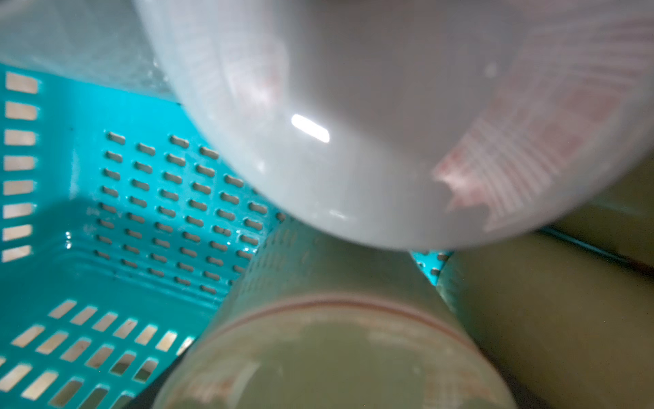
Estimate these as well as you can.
How far does the camera sit from the point at column 90, row 195, in mm? 126
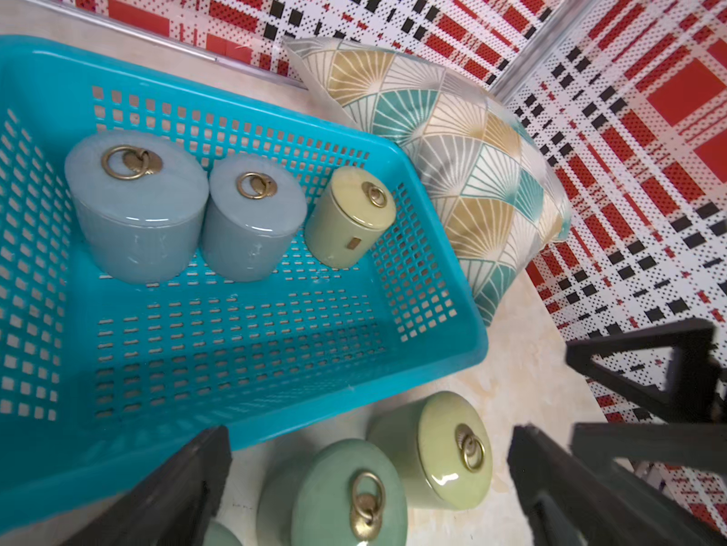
How far does the camera sit from the point at column 363, row 224, in mm? 311
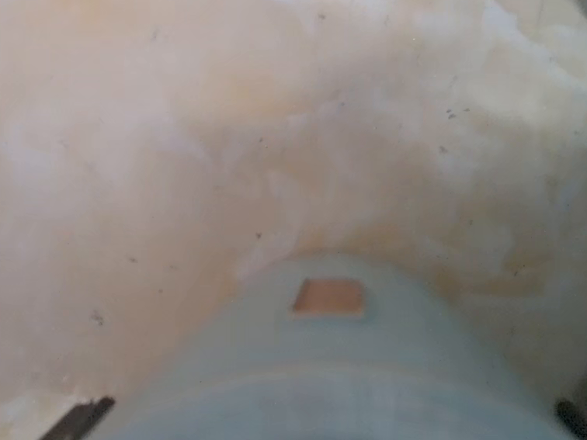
How far does the camera sit from the point at column 28, row 67, in mm? 125
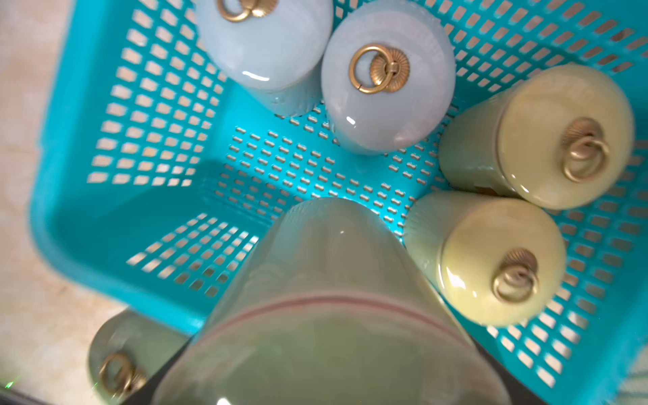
How far does the camera sit from the point at column 353, row 140, in mm? 147
